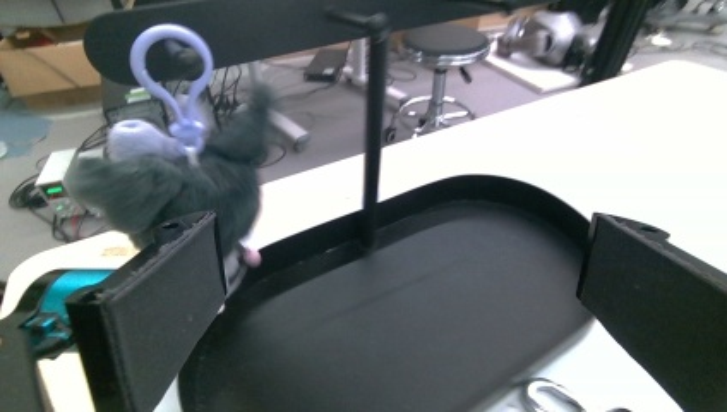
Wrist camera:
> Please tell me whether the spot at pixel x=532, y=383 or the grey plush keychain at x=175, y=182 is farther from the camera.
The spot at pixel x=532, y=383.
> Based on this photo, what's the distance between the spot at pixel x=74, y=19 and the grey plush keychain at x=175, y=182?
109.9in.
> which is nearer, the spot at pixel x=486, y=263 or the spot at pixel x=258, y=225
The spot at pixel x=486, y=263.
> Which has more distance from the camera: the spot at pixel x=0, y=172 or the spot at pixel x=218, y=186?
The spot at pixel x=0, y=172.
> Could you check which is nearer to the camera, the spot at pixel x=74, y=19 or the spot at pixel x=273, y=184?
The spot at pixel x=273, y=184.
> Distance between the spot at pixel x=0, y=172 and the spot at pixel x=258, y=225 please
69.4in.
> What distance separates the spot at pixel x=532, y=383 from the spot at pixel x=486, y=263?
3.7in.
